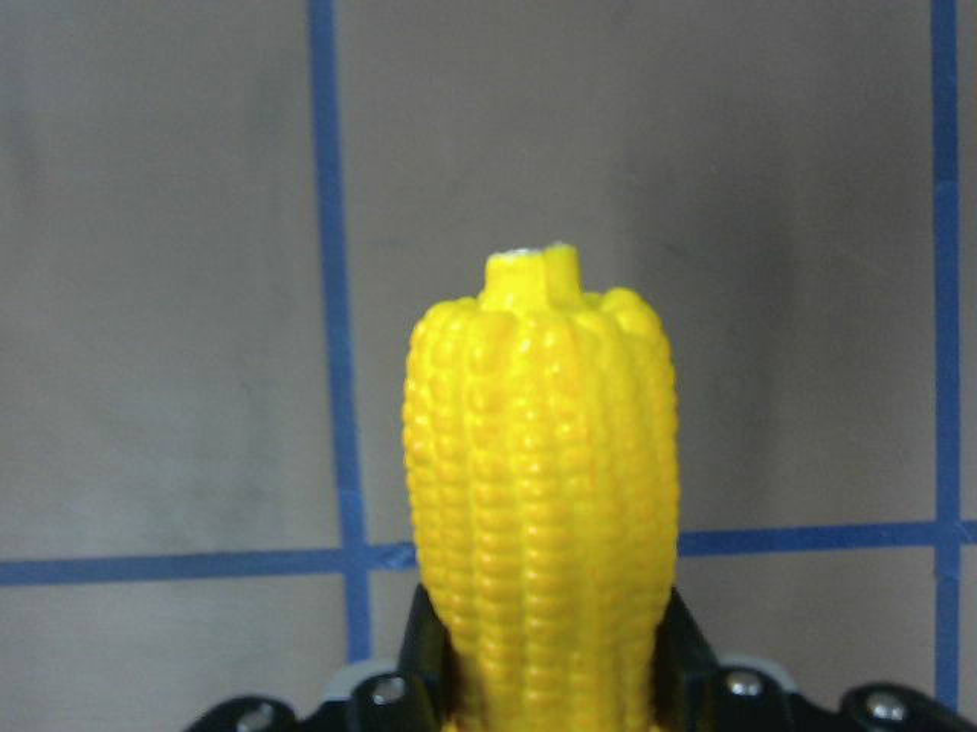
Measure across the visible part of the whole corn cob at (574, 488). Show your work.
True size ~ 4.8 cm
Edge pixels: (409, 488), (677, 488)
Size in the image = 677 - 409 = 268 px
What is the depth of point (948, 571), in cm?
28.2
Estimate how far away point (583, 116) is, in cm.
26.6
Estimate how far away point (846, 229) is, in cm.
27.2
